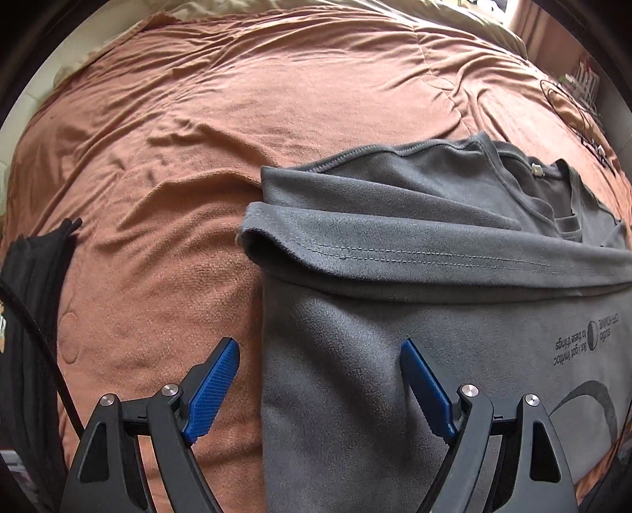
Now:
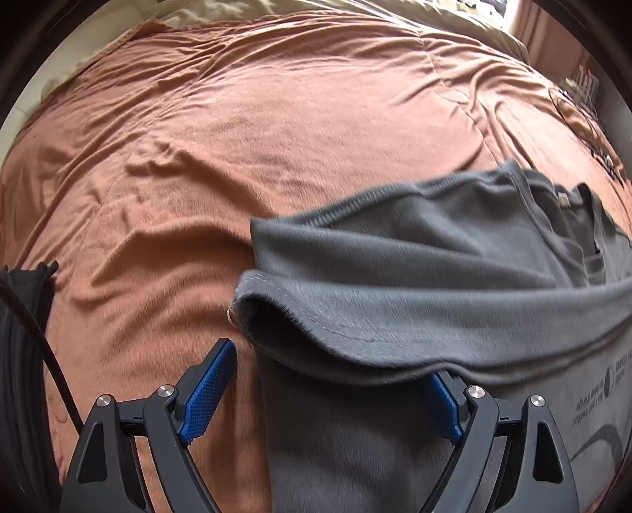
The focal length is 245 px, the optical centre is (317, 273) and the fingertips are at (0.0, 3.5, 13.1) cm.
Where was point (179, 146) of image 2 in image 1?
[199, 121]
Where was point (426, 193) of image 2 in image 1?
[400, 153]
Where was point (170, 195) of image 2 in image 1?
[192, 158]
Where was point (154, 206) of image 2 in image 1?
[178, 167]
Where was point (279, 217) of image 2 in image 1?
[283, 167]
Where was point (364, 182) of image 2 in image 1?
[350, 146]
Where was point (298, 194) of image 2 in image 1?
[298, 154]
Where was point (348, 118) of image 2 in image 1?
[341, 100]
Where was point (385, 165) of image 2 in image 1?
[369, 135]
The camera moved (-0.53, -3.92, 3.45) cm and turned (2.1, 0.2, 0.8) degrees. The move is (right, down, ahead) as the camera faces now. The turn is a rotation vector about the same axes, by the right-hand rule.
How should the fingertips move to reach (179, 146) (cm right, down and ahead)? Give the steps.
In image 1: (199, 121)
Lens distortion: too large to triangulate
Depth ~ 17.6 cm
Right of the camera ~ -12.6 cm
Down from the camera ~ -11.7 cm
From the fingertips = (right, down, depth) - fingertips = (-12.6, -11.7, 17.6) - (0.0, 3.5, 13.1) = (-12.6, -15.2, 4.5) cm
Between the fingers? no
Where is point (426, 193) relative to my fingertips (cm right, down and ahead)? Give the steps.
In image 1: (400, 153)
Lens distortion: too large to triangulate
Depth ~ 13.6 cm
Right of the camera ~ 6.9 cm
Down from the camera ~ -5.0 cm
From the fingertips = (right, down, depth) - fingertips = (6.9, -5.0, 13.6) - (0.0, 3.5, 13.1) = (6.9, -8.5, 0.5) cm
Between the fingers? no
